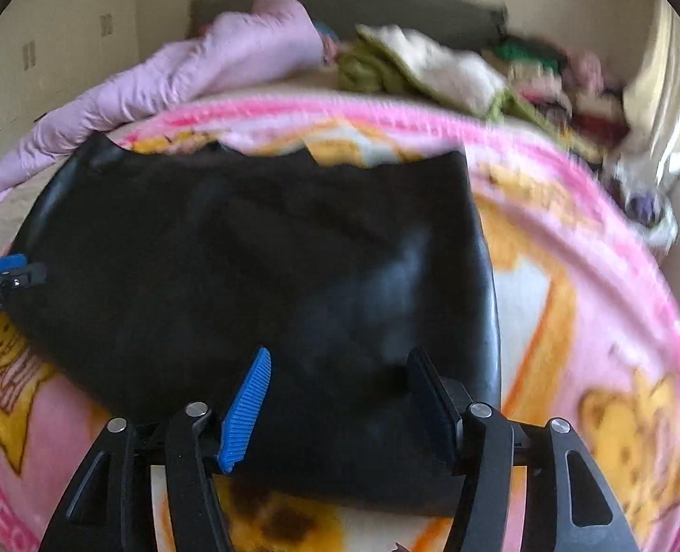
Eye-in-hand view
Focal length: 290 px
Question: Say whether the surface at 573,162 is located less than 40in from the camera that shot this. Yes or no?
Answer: yes

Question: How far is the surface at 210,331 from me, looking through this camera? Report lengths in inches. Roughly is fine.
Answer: 5in

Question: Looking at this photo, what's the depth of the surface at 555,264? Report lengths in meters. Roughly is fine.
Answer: 0.23m

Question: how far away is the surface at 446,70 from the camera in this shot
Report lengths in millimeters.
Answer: 608mm

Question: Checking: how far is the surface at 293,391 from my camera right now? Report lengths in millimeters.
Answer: 114mm

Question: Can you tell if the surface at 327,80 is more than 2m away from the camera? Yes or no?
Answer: no

